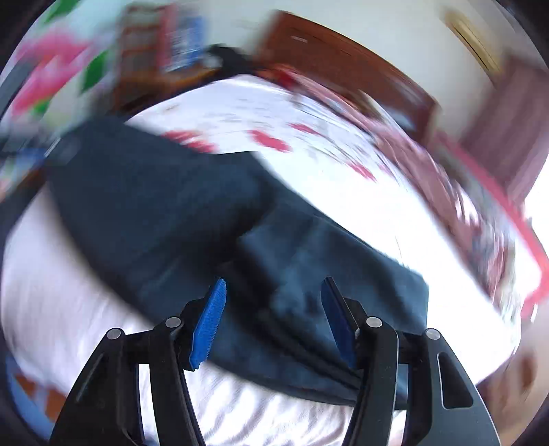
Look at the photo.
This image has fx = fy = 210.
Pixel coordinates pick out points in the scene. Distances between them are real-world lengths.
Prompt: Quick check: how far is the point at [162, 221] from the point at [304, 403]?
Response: Approx. 23.3 cm.

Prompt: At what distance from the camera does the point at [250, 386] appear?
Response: Approx. 14.8 cm.

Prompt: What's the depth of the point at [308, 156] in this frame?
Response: Approx. 48.7 cm.

